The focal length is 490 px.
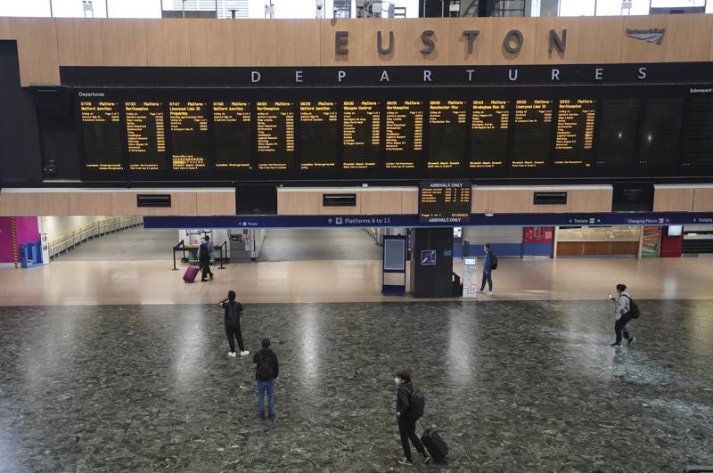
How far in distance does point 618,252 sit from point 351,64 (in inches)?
654

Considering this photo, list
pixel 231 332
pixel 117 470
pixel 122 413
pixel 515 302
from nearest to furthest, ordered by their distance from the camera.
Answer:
1. pixel 117 470
2. pixel 122 413
3. pixel 231 332
4. pixel 515 302

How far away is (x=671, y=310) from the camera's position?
48.3ft

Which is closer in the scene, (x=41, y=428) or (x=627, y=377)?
(x=41, y=428)

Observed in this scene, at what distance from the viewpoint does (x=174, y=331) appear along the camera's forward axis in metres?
12.9

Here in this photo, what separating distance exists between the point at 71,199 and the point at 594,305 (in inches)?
615

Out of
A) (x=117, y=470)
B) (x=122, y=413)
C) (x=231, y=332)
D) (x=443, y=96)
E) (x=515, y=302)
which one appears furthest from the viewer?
(x=515, y=302)

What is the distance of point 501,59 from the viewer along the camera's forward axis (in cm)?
1341

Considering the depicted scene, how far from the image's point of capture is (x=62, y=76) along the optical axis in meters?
13.0

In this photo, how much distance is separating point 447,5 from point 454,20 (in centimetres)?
136

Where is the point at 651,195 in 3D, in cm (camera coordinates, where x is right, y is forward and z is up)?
(821, 1374, 114)

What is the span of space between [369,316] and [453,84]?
22.6 ft

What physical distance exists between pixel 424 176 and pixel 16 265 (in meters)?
17.5

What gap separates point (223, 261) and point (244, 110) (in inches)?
410

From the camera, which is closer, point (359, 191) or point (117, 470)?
point (117, 470)

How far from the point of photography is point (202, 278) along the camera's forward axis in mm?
18469

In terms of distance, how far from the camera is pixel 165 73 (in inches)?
516

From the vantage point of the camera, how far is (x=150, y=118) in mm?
13016

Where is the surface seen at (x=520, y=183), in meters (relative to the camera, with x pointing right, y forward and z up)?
(4.70, 14.14, 1.50)

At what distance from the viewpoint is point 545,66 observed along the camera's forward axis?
13.4m

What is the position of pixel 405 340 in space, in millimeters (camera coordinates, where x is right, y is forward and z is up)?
(1209, 12297, -2594)

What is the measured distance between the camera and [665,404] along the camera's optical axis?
29.3 feet

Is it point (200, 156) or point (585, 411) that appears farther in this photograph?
point (200, 156)
